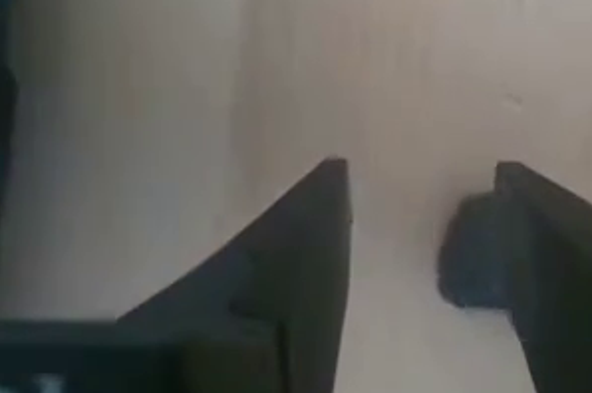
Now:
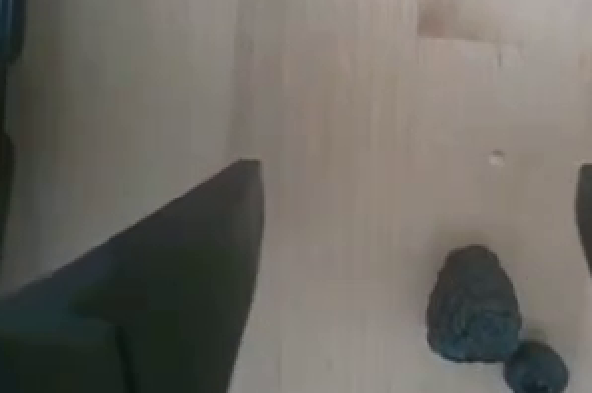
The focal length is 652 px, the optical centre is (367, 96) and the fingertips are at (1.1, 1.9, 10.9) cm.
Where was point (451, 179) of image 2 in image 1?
[466, 124]
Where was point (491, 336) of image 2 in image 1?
[502, 282]
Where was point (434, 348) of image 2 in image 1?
[445, 295]
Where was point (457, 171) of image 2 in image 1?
[472, 115]
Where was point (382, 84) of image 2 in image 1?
[398, 24]
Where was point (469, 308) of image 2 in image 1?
[481, 254]
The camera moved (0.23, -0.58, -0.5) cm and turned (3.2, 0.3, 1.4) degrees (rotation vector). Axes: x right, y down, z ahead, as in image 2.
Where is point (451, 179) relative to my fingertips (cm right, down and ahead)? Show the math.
In image 1: (466, 124)
Lens distortion: small
Corrected for the turn = (466, 124) rotated by (-3.2, -0.3, -1.4) degrees = (464, 158)
Disparity in y = 158 - 179 = -21 px
Pixels from centre = 158 - 96 = 62 px
Depth = (focal length × move down - pixels from centre × move ahead) / disparity = (652 × (-0.58) - 62 × (-0.5)) / (-21) = (-378.16 - (-31)) / (-21) = -347.16 / (-21) = 16.5 cm
Right of the camera = (x - centre x) × depth / focal length = (451 - 367) × 16.5 / 652 = 2.1 cm
Down from the camera = (y - centre y) × depth / focal length = (179 - 96) × 16.5 / 652 = 2.1 cm
From the fingertips = (right, down, depth) - fingertips = (2.1, 2.1, 16.5) - (1.1, 1.9, 10.9) = (1.0, 0.2, 5.6) cm
Between the fingers? no
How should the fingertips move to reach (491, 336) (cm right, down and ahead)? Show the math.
In image 1: (502, 282)
Lens distortion: small
Corrected for the turn = (502, 282) rotated by (-3.2, -0.3, -1.4) degrees = (506, 318)
Disparity in y = 318 - 336 = -18 px
Pixels from centre = 318 - 96 = 222 px
Depth = (focal length × move down - pixels from centre × move ahead) / disparity = (652 × (-0.58) - 222 × (-0.5)) / (-18) = (-378.16 - (-111)) / (-18) = -267.16 / (-18) = 14.8 cm
Right of the camera = (x - centre x) × depth / focal length = (491 - 367) × 14.8 / 652 = 2.8 cm
Down from the camera = (y - centre y) × depth / focal length = (336 - 96) × 14.8 / 652 = 5.4 cm
From the fingertips = (right, down, depth) - fingertips = (2.8, 5.4, 14.8) - (1.1, 1.9, 10.9) = (1.7, 3.5, 3.9) cm
Between the fingers? no
